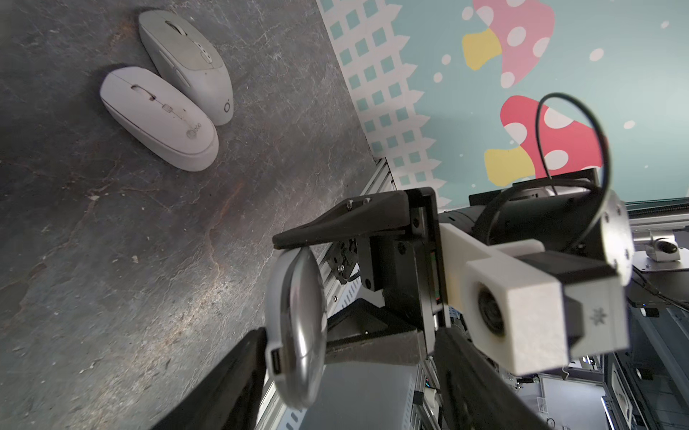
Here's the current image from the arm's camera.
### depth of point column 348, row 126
56.7 cm.

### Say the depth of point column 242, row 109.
32.3 cm.

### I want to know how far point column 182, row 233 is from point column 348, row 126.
41.9 cm.

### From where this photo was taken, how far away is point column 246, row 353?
7.8 cm.

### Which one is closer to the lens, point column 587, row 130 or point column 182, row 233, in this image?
Point column 182, row 233.

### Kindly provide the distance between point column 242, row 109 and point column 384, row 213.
27.2 cm.

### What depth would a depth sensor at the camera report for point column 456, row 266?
14.6 cm.

